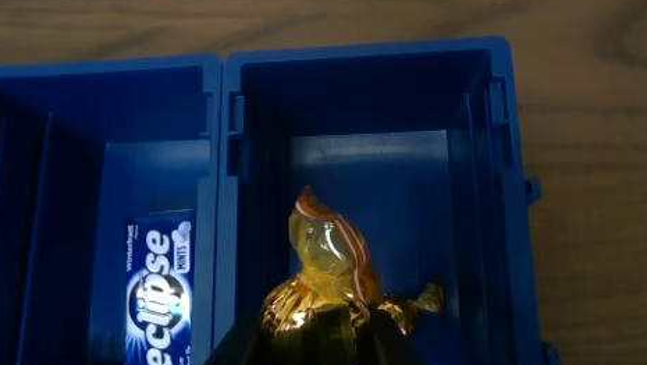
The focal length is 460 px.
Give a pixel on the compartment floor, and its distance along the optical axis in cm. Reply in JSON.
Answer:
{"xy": [440, 195], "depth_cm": 22.4}

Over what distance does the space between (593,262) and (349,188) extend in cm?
12.0

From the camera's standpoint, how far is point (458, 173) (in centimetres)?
20.6

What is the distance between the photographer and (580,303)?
0.694 ft

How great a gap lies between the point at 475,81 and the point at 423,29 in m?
0.086

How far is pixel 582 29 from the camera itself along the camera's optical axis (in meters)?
0.238

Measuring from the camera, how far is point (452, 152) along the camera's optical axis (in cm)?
22.0

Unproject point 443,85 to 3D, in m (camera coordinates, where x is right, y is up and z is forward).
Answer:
(0.048, 0.039, 0.180)

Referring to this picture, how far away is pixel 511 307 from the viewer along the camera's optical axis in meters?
0.137

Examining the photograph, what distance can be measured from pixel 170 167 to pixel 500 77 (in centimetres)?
16.7

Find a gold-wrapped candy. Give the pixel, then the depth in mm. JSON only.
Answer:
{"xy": [326, 300], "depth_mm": 100}

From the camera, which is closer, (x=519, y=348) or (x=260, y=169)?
(x=519, y=348)

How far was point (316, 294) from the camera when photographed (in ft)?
0.332

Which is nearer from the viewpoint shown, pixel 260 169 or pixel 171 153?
pixel 260 169

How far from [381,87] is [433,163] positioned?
63 mm

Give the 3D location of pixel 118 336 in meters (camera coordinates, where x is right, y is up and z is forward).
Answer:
(-0.100, -0.075, 0.224)

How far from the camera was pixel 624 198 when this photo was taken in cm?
21.9

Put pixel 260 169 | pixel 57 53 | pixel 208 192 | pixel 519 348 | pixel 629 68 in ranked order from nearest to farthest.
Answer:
1. pixel 519 348
2. pixel 208 192
3. pixel 260 169
4. pixel 629 68
5. pixel 57 53

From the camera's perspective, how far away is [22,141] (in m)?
0.188
